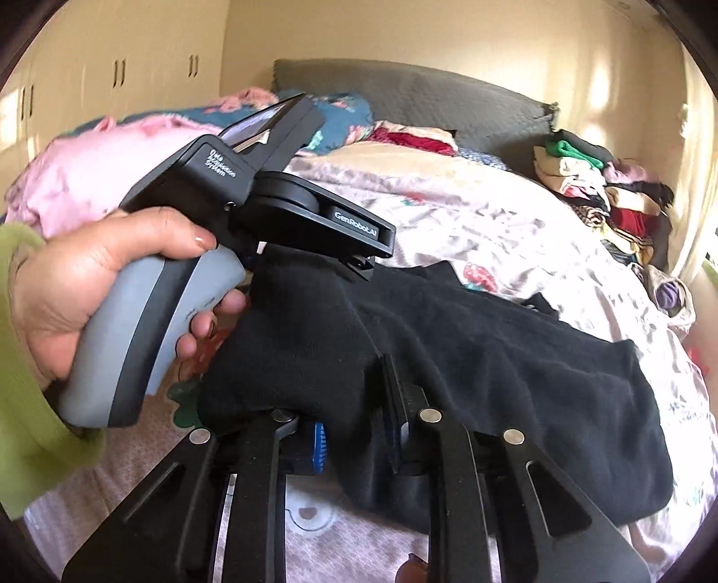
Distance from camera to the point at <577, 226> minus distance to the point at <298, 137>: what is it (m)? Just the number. 0.564
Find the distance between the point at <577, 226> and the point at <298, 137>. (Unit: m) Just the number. 0.989
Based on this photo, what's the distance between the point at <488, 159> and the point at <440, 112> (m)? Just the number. 0.458
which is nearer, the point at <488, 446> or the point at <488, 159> point at <488, 446>
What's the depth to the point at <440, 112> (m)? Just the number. 1.494
